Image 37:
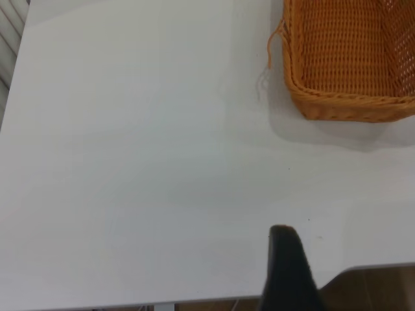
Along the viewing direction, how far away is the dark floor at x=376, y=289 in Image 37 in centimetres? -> 108.2 centimeters
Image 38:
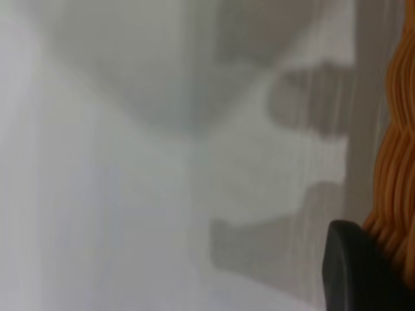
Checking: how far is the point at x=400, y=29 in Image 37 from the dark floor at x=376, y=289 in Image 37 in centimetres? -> 74.9 centimeters
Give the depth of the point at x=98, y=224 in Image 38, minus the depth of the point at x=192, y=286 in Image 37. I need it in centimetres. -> -22.5 centimeters
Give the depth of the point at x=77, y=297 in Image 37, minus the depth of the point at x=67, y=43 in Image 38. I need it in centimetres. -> 24.0 centimeters
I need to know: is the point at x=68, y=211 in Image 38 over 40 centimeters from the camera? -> No
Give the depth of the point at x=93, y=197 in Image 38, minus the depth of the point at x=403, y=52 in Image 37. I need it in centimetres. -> -35.0 centimeters
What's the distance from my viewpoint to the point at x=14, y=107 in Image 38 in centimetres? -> 23.2 centimeters
